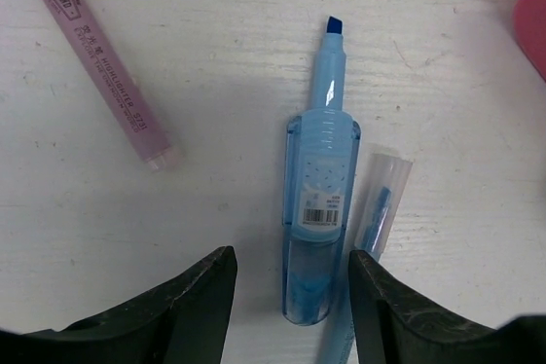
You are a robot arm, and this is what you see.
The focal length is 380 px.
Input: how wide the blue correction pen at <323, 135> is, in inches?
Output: about 1.0 inches
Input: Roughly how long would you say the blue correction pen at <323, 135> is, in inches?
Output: about 4.6 inches
